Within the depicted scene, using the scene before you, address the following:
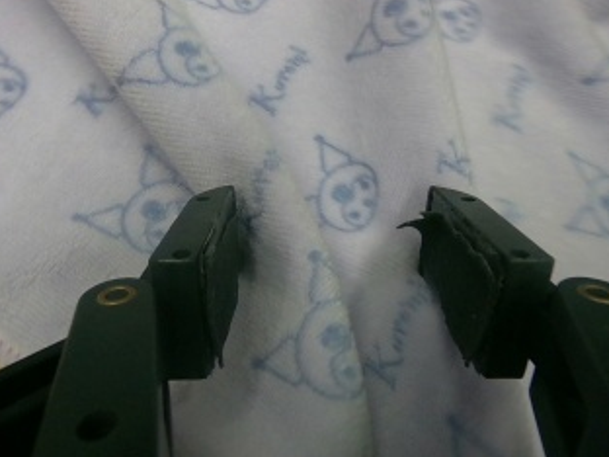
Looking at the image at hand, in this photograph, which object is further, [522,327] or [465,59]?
[465,59]

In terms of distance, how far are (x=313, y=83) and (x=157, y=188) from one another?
0.06 m

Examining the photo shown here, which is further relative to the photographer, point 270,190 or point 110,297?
point 270,190

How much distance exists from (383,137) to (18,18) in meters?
0.12

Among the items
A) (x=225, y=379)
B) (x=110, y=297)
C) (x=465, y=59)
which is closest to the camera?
(x=110, y=297)

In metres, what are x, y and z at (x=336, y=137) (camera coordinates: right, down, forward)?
(0.010, -0.027, 0.126)

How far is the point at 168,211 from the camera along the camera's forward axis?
110 millimetres

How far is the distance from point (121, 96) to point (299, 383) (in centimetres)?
8.6

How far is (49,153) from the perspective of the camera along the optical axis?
0.11m

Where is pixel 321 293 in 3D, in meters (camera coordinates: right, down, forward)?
(0.004, 0.015, 0.100)

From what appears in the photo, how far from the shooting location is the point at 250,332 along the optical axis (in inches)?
3.97

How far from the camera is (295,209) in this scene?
0.349 feet

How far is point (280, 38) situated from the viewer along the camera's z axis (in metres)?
0.14

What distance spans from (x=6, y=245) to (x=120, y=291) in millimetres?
50

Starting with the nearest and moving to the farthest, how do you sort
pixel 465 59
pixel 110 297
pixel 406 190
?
pixel 110 297, pixel 406 190, pixel 465 59

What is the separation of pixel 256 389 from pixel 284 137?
6.8 cm

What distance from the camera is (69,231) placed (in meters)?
0.10

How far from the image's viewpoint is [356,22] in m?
0.14

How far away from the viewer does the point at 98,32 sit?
0.11 m

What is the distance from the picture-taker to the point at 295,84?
0.429 feet

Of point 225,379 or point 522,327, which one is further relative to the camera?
point 225,379

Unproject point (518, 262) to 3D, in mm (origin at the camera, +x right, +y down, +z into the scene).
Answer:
(37, 6, 74)

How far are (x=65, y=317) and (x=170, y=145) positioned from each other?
0.05m
